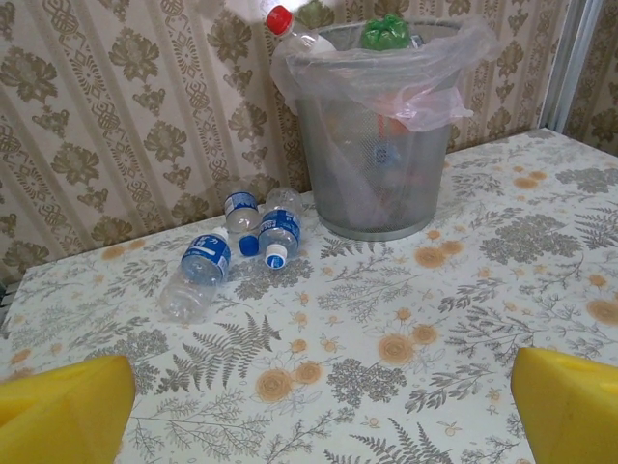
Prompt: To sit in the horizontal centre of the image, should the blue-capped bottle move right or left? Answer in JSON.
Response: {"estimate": "right"}

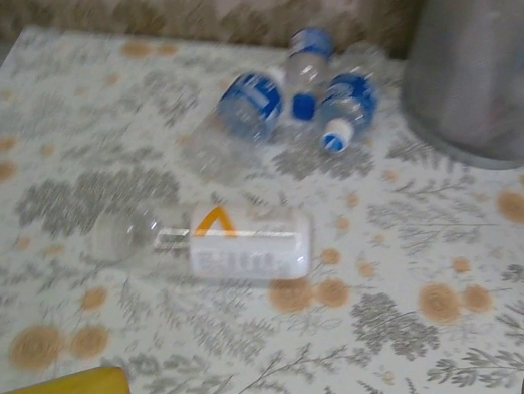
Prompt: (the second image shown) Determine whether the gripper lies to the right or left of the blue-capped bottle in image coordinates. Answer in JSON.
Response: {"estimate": "left"}

